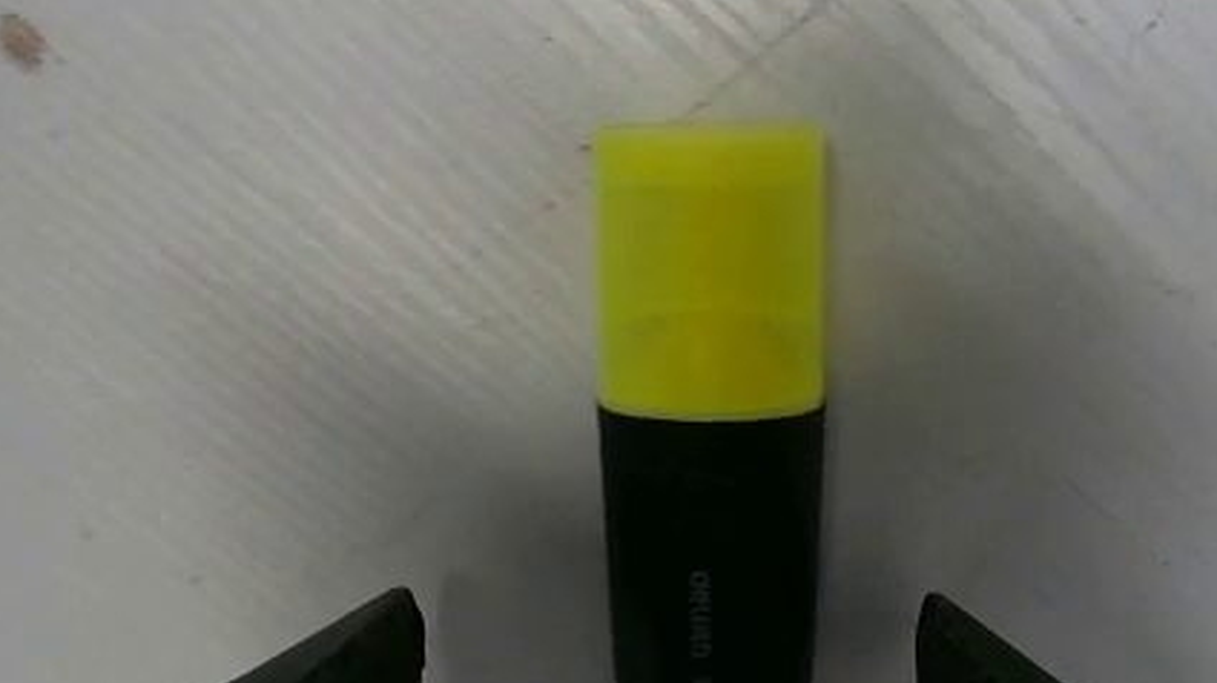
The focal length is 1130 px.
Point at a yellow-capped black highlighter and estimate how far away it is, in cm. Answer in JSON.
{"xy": [707, 208], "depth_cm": 12.2}
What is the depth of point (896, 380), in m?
0.14
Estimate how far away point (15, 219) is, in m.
0.14
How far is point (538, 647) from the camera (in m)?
0.16
